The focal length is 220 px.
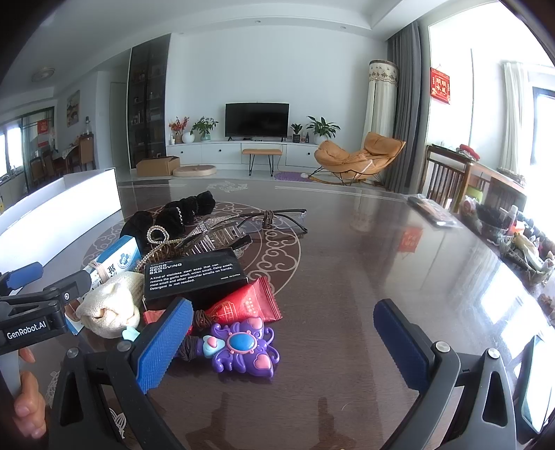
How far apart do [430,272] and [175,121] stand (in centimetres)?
349.0

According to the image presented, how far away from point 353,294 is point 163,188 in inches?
21.96

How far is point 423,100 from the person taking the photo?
1.725 meters

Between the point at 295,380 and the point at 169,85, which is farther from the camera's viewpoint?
the point at 169,85

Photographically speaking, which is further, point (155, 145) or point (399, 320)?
point (155, 145)

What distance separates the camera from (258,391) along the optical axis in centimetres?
12.7

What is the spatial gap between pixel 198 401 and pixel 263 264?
18.4 cm

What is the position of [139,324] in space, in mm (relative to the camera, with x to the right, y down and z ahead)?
(-140, 97, 167)

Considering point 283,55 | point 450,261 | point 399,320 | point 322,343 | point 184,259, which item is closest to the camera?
point 399,320

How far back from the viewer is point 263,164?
283.6cm

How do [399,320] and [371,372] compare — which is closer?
[399,320]

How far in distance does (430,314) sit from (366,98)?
10.470 ft

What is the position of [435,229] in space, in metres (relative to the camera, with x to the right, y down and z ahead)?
(0.363, 0.004, 0.401)

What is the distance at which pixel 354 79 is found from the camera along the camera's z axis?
2.394m

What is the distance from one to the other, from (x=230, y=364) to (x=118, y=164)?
15.613 feet

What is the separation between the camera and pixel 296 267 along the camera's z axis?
10.66 inches

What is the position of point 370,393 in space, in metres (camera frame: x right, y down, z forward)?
(0.074, 0.133, 0.120)

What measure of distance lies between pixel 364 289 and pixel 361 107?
3.113m

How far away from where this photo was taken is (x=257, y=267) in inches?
10.46

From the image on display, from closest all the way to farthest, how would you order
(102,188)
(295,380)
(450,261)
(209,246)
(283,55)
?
(295,380) < (209,246) < (450,261) < (102,188) < (283,55)

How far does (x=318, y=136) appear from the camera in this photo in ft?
8.970

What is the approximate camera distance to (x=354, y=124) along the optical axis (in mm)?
2679

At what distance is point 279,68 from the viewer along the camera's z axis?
2.423 m
